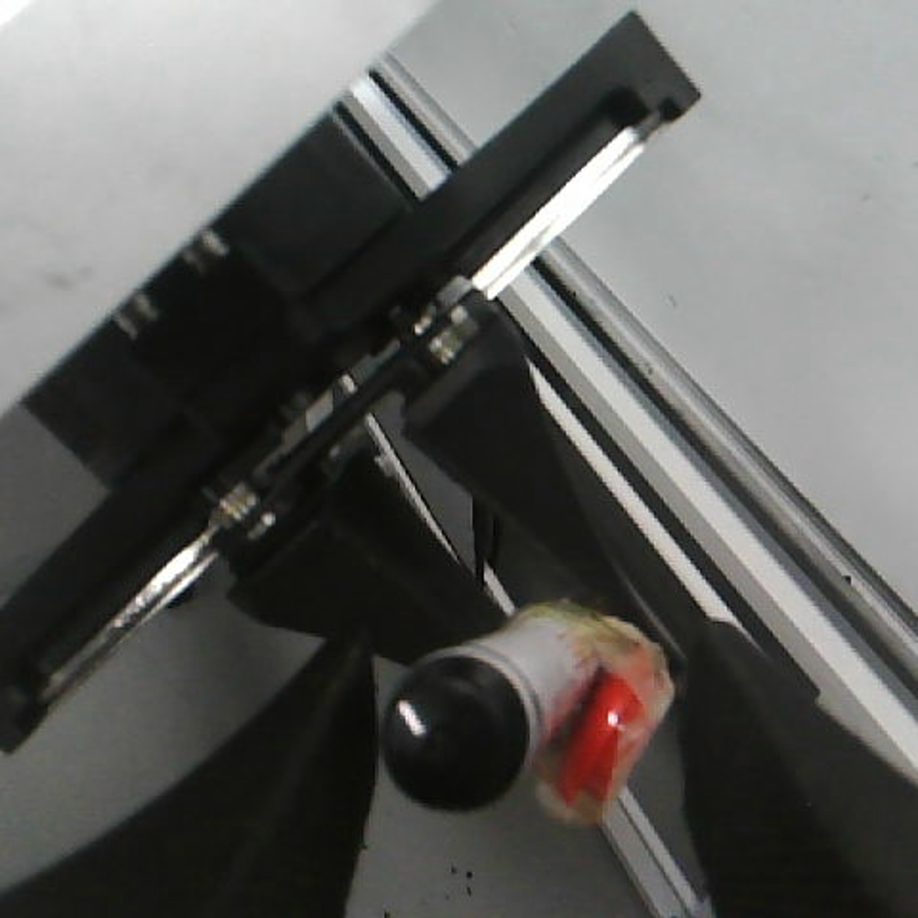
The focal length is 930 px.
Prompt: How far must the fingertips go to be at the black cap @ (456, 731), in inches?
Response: 1.1 in

